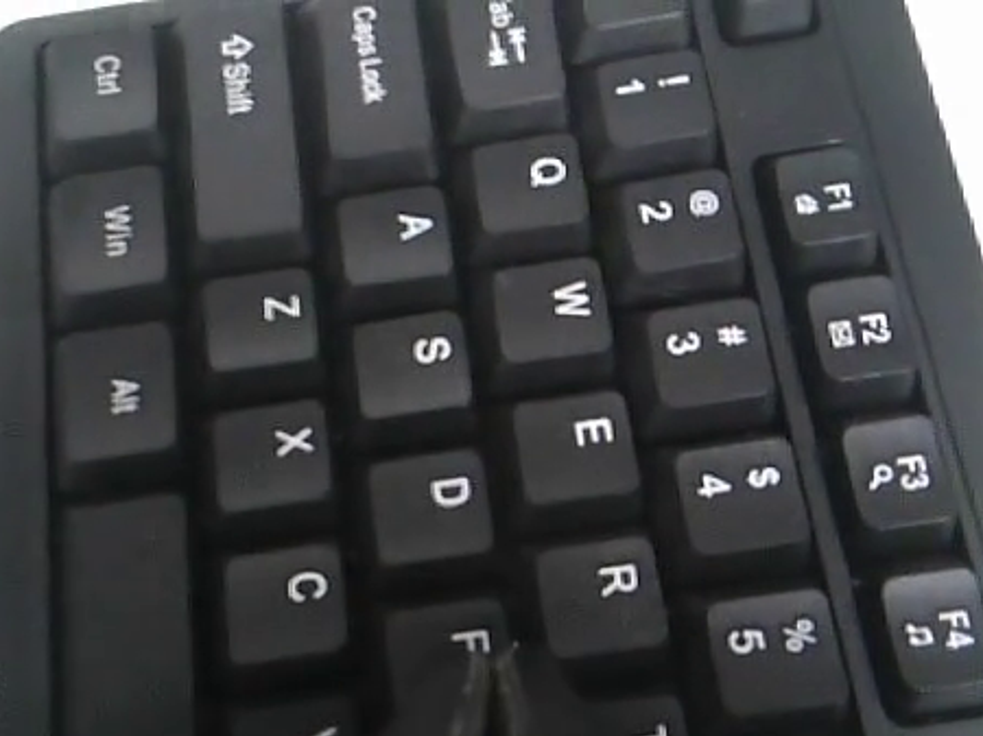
[request] What would you say the width of the key seen at <108, 230> is?
[reply] 1.7 cm.
[request] Report the depth value at the key seen at <108, 230>.
Options: 14.7 cm | 25.3 cm
[reply] 14.7 cm
